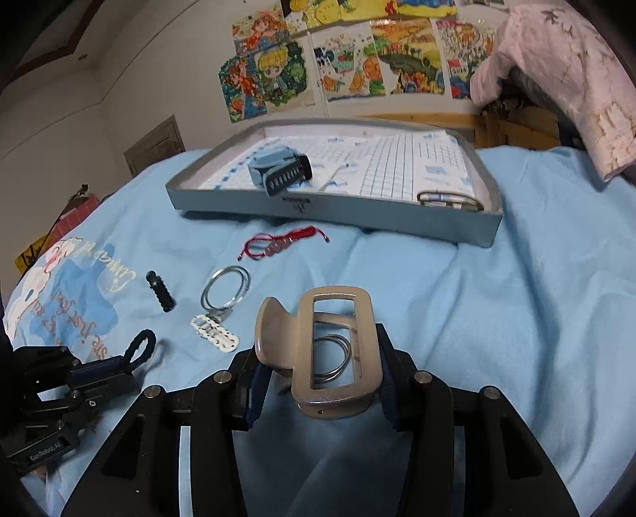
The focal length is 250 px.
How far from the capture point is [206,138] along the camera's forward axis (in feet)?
3.975

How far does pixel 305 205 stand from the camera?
19.1 centimetres

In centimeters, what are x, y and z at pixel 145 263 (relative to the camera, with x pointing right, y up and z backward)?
(-19.9, 0.6, -22.8)

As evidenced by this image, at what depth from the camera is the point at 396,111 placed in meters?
0.831

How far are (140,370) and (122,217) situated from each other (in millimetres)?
280

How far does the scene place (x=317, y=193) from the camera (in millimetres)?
180

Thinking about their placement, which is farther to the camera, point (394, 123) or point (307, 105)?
point (307, 105)

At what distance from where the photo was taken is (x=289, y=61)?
805 millimetres

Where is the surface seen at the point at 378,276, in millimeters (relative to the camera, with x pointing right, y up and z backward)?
(39, -5, -161)

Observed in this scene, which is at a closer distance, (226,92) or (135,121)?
(226,92)

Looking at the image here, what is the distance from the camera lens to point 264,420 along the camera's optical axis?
3.94 inches

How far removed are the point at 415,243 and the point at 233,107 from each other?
1.318 meters

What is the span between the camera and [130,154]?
4.970 feet

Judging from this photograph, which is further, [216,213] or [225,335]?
[216,213]

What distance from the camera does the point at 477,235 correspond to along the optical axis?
15.3 cm

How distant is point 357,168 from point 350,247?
0.123 metres

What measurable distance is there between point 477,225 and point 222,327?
191 mm
